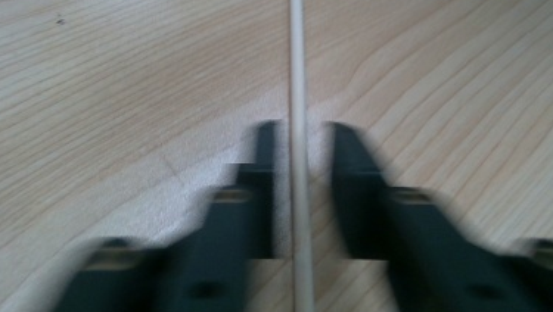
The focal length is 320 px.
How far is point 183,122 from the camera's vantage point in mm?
117

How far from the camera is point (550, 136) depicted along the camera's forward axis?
0.137 metres

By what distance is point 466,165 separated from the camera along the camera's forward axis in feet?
0.413

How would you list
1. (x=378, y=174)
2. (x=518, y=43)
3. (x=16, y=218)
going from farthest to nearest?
(x=518, y=43)
(x=16, y=218)
(x=378, y=174)

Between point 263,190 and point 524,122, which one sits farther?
point 524,122

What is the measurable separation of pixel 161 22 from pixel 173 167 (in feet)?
0.209

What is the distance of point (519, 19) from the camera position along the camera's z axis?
16.4cm

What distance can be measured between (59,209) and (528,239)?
0.536 feet

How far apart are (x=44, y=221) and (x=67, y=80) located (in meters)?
0.051

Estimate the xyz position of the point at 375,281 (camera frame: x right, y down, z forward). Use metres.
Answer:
(0.033, 0.042, 0.105)

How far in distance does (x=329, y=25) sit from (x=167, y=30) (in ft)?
0.230

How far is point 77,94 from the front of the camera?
0.115 meters

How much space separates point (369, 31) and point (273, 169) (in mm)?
100

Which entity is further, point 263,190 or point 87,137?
point 87,137

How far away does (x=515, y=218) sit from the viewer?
0.120m

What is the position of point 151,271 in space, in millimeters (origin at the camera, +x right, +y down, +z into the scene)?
(-24, 22, 61)

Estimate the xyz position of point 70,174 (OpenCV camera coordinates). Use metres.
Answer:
(-0.067, 0.006, 0.105)

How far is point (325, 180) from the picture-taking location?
0.330 ft

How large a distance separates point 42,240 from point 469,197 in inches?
5.77

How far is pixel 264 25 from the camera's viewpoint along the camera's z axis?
0.455ft

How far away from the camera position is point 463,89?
0.462 feet

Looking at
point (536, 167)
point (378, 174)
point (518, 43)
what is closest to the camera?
point (378, 174)

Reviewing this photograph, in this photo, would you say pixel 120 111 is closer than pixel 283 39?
Yes
